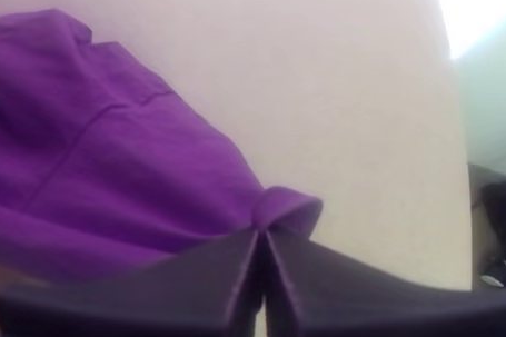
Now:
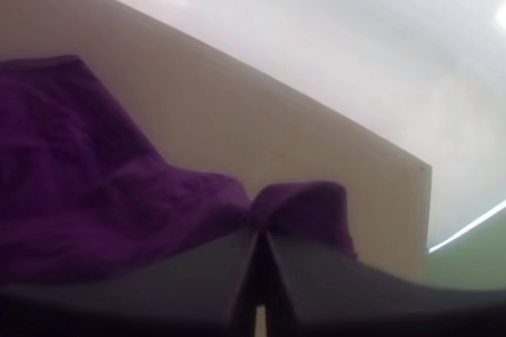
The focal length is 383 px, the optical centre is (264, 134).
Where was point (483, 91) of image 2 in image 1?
out of view
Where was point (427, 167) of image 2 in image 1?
out of view
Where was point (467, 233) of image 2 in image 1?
[470, 46]
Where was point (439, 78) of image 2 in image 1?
out of view
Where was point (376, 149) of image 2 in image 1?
out of view
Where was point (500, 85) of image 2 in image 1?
out of view
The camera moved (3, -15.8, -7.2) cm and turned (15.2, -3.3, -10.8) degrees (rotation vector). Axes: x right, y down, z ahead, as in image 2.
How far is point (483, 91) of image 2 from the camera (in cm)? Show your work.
Match in image 1: out of view, so can't triangulate
Estimated depth ≈ 62.4 cm
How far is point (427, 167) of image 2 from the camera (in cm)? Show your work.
Match in image 1: out of view, so can't triangulate
Estimated depth ≈ 61.5 cm
